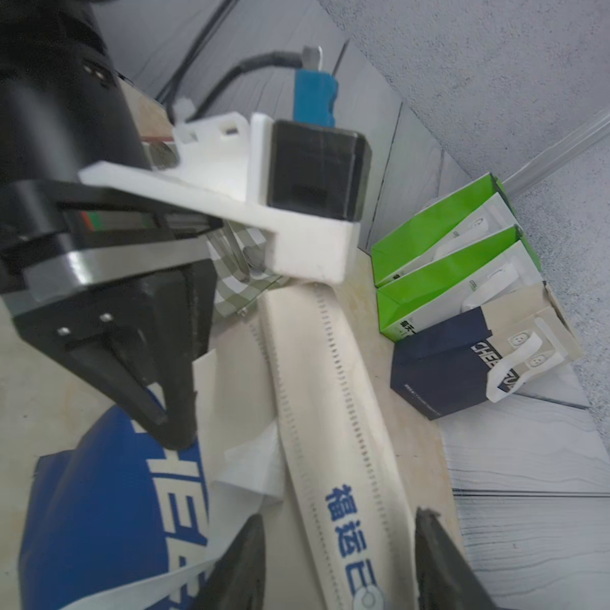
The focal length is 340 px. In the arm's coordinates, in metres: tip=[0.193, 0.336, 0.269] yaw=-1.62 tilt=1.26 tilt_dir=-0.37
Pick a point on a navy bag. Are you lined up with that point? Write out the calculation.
Navy bag: pixel (118, 502)
Where the gripper would land if lowered straight down: (185, 552)
Error right in the image ≈ -0.026 m
Error up in the image ≈ 0.020 m
Image right, in the arm's axes = (cos(yaw), sin(yaw)) = (cos(-1.62), sin(-1.62)) = (-0.049, -0.999)
Image up, in the arm's axes = (-sin(yaw), cos(yaw)) = (0.999, -0.049)
Move = error right × image right + error up × image up = -0.026 × (-0.049, -0.999) + 0.020 × (0.999, -0.049) = (0.021, 0.025) m
Target = tip + move = (0.193, 0.336) + (0.021, 0.025) = (0.214, 0.361) m
Distance to move = √(0.021² + 0.025²) = 0.033 m
Lined up (within 0.02 m)? 0.033 ≥ 0.02, so no
